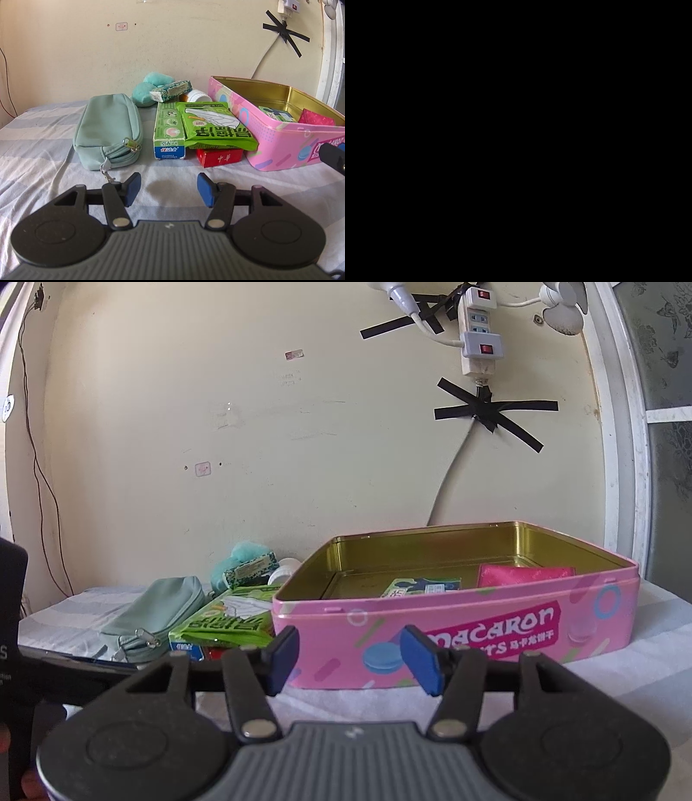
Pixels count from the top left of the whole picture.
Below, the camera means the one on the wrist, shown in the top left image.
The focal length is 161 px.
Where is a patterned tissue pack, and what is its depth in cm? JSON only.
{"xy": [172, 89], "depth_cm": 30.2}
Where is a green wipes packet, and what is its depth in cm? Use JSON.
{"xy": [213, 125], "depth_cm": 18.7}
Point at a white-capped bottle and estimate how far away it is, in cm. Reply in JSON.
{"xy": [197, 95], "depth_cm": 30.3}
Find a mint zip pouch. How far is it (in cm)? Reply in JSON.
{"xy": [107, 129], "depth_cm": 24.1}
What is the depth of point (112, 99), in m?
0.339
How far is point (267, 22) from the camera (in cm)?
32.7
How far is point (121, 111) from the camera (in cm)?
30.0
